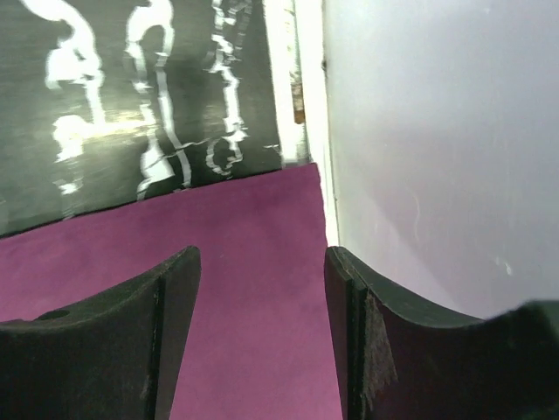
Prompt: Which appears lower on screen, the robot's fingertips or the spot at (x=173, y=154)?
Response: the robot's fingertips

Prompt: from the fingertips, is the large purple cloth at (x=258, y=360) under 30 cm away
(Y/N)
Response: Y

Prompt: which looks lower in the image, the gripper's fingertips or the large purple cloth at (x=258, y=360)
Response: the large purple cloth at (x=258, y=360)

